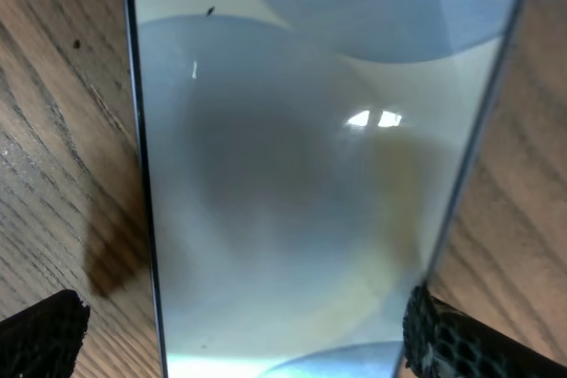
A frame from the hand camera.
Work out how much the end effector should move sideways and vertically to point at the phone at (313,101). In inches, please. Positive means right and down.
[0.6, -2.2]

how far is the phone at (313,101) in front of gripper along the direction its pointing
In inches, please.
0.4

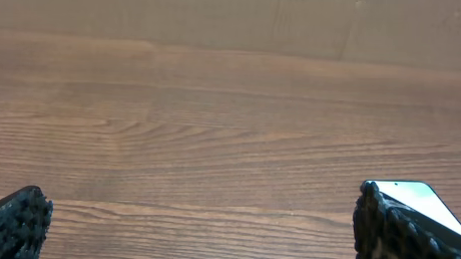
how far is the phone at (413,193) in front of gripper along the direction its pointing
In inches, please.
7.1

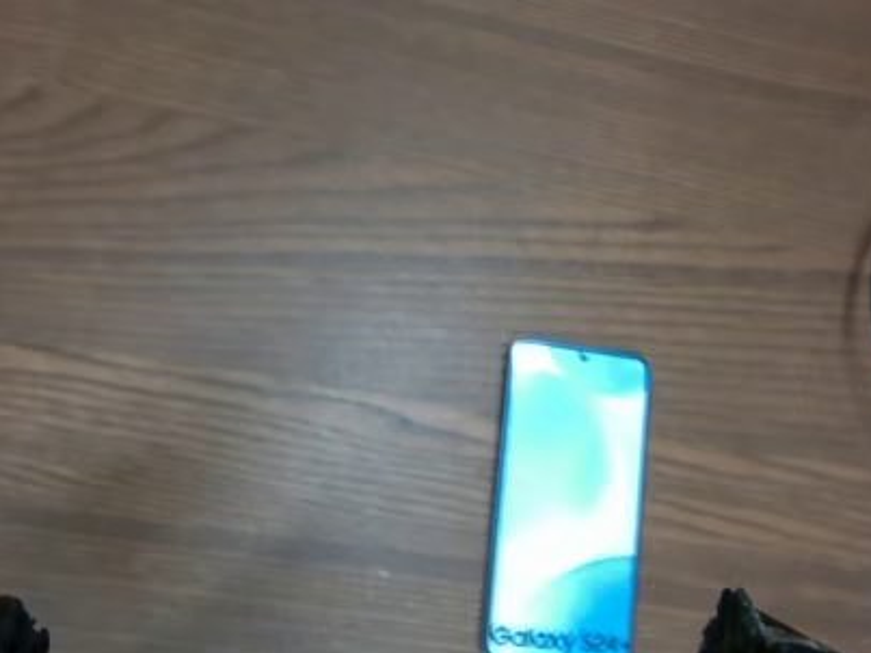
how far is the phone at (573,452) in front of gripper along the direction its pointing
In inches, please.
9.0

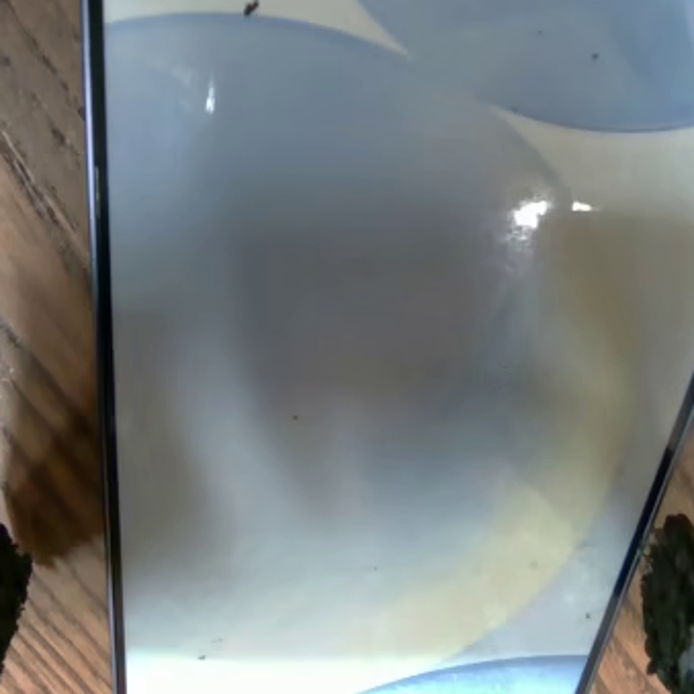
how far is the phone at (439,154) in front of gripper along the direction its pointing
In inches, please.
0.3

